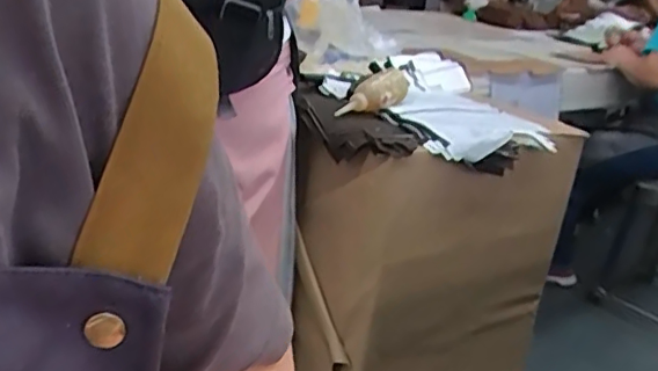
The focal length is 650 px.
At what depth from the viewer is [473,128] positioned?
1066 millimetres

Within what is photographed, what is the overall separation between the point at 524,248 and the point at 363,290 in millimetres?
351

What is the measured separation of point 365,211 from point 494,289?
38.9cm

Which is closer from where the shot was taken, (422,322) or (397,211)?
(397,211)

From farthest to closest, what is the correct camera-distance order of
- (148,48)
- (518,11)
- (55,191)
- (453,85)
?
(518,11) → (453,85) → (148,48) → (55,191)

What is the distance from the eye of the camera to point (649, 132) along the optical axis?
175.7 centimetres

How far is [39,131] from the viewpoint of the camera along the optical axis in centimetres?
19.4

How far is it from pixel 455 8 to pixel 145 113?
270.3cm

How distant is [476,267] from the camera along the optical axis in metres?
1.249

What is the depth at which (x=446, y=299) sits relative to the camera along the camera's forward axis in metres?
1.199

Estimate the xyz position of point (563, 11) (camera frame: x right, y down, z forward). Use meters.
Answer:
(0.981, -0.729, 2.737)

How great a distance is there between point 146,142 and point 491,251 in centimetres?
108.8

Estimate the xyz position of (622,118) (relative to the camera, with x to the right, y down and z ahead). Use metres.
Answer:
(0.807, -0.183, 1.799)

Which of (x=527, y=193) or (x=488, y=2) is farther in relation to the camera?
(x=488, y=2)

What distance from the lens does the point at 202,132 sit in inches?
9.28

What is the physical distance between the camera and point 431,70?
141.9cm

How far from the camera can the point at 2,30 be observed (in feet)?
0.614

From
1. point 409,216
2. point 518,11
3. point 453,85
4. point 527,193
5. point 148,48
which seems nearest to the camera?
point 148,48

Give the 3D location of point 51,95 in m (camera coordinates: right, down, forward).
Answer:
(-0.083, -0.027, 0.196)

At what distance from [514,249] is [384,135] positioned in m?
0.396

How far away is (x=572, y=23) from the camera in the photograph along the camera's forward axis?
100.22 inches

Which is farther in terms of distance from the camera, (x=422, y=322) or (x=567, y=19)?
(x=567, y=19)

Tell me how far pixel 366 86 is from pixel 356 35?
13.05 inches
